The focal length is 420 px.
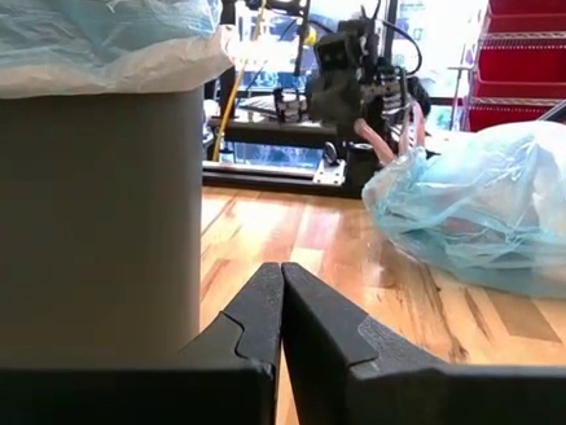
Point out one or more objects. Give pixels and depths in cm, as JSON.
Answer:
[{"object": "bin wall", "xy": [20, 195], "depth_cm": 17.8}]

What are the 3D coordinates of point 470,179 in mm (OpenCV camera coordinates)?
(211, -37, 494)

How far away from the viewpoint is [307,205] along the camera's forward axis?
718 mm

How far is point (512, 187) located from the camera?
47.2 centimetres

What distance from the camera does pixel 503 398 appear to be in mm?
36

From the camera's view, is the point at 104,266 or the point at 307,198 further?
the point at 307,198

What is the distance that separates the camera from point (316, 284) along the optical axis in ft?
0.30

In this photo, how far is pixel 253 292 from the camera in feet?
0.28

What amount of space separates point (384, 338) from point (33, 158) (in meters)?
0.17

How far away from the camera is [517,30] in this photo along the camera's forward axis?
3143mm

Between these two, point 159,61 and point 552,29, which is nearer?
point 159,61

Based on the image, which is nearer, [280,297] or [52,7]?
[280,297]

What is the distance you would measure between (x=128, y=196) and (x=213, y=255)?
0.33m

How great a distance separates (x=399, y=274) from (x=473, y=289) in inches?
3.06

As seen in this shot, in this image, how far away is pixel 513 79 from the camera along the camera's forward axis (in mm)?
3166

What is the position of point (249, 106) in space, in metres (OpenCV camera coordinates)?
(-0.111, -0.338, 1.335)

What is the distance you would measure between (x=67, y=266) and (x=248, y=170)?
2.198 ft

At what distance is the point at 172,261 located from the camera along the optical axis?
230mm
